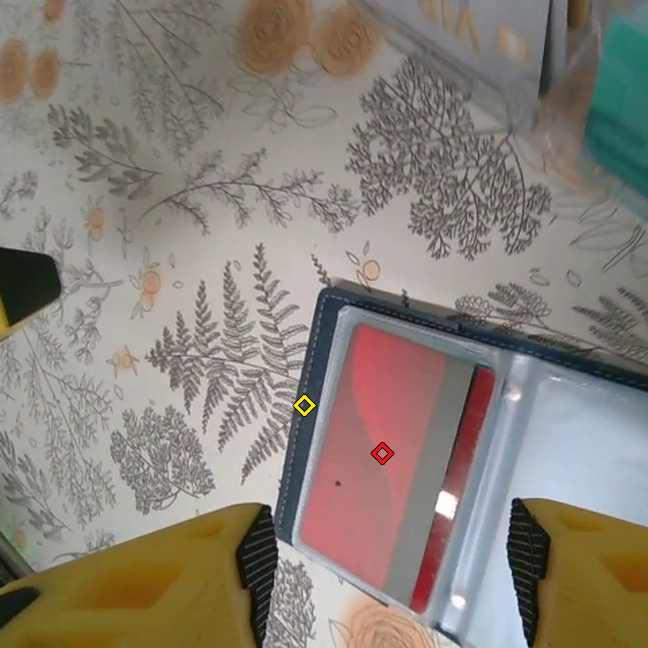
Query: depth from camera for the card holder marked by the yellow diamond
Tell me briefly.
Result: About 8.0in from the camera.
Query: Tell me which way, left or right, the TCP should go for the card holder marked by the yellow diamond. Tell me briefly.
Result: Easy: left.
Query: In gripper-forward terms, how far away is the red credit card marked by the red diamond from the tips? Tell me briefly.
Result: Looks like 2.9in.
